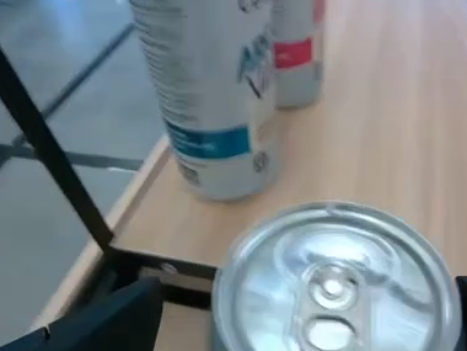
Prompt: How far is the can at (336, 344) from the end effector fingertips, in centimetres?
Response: Close to 1.9cm.

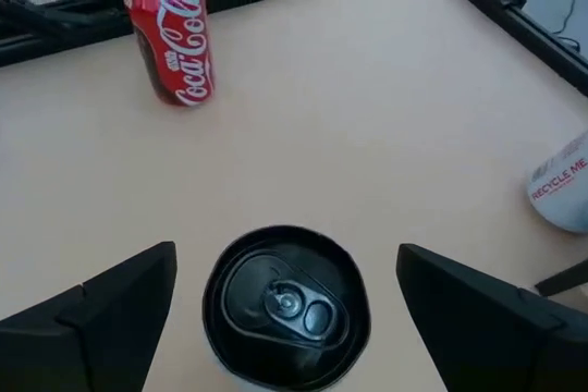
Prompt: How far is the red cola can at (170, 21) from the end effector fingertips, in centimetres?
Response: Close to 24.4cm.

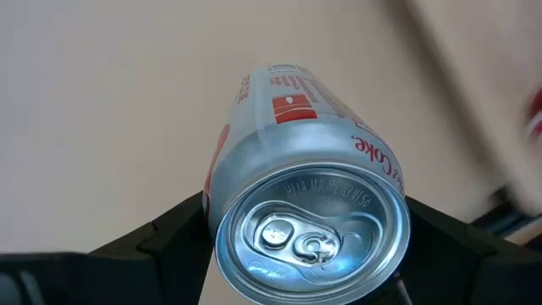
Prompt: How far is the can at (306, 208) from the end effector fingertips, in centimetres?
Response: Close to 3.5cm.

